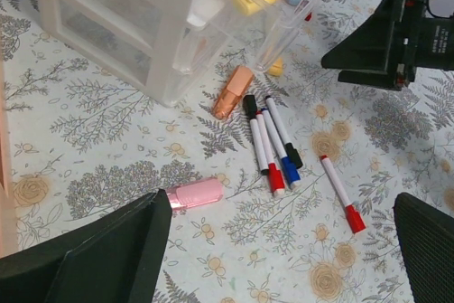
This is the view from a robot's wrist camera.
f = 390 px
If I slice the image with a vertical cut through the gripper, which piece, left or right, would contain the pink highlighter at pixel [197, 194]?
Left

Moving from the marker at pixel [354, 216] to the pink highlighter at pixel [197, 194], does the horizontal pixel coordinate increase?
No

